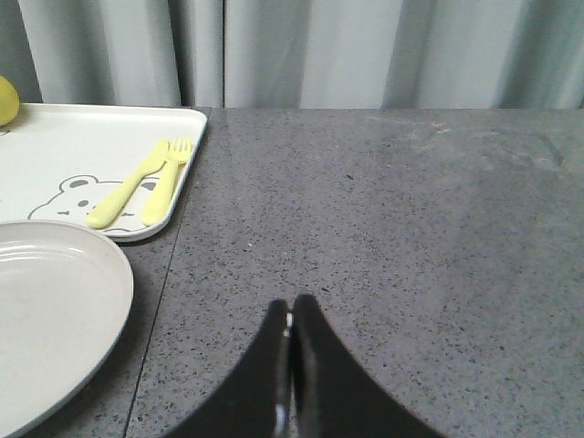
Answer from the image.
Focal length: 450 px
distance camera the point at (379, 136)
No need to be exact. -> 58 cm
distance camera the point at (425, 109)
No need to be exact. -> 66 cm
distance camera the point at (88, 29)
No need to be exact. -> 61 cm
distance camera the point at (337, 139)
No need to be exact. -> 57 cm
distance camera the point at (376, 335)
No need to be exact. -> 31 cm
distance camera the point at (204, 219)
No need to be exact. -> 42 cm
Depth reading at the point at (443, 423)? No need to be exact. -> 26 cm
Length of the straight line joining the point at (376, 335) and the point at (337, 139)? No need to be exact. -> 31 cm
